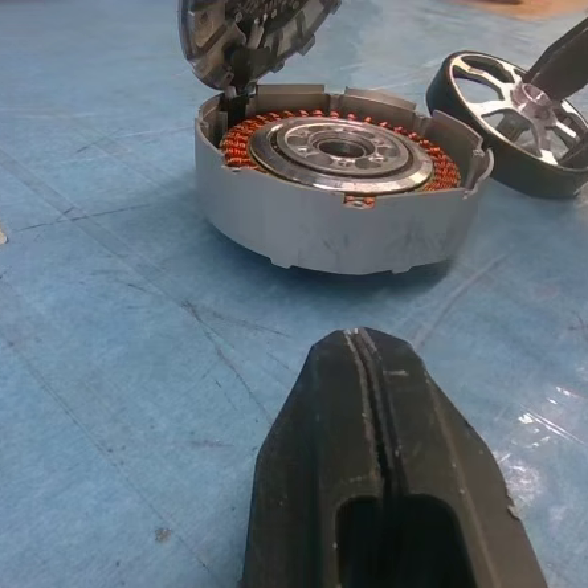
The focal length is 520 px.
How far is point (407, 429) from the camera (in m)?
0.07
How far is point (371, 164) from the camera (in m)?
0.16
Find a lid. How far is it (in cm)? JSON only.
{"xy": [235, 40], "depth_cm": 16.5}
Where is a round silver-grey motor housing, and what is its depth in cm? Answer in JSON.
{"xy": [334, 204], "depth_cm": 13.2}
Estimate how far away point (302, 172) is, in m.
0.15
